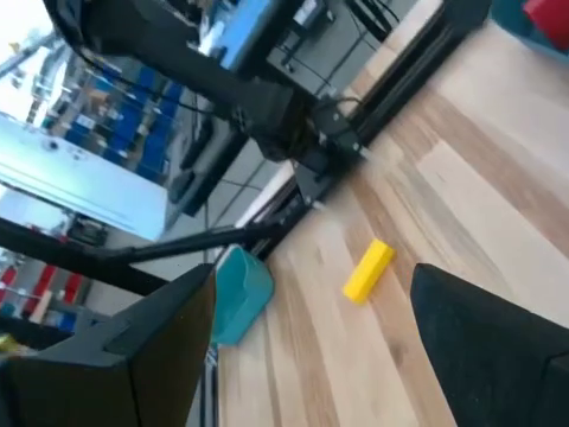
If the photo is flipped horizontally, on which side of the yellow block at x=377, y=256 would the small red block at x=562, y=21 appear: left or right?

left

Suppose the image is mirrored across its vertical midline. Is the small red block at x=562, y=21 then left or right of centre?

left

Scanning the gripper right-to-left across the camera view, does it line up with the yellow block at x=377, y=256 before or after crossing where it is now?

before

